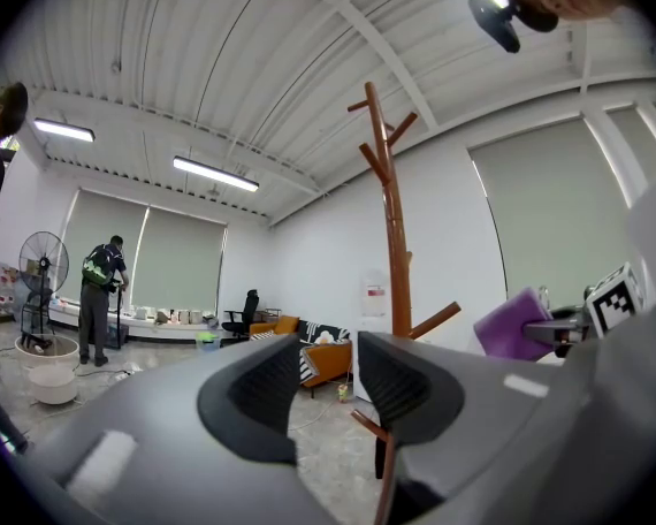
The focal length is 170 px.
Input: I'd like the distance from the camera to the pole at column 395, row 235. Tell me briefly.
Output: Its depth is about 0.29 metres.
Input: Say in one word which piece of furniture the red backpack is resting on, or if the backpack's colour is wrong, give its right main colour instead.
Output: Green
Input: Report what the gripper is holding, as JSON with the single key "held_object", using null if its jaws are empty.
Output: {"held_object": null}
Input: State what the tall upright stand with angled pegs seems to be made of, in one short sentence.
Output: It seems to be made of wood.
